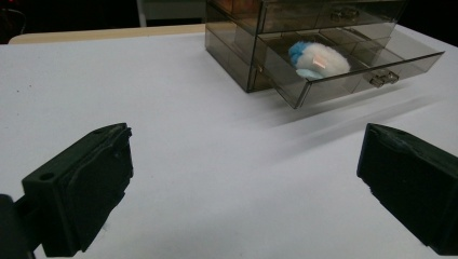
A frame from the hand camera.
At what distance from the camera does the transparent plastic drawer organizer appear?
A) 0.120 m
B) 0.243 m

B

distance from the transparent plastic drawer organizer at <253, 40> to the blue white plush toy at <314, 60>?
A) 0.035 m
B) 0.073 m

B

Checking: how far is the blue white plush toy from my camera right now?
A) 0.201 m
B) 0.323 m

A

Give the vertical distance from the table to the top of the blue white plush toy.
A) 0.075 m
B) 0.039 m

A

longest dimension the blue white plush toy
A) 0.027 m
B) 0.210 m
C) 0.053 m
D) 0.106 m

C

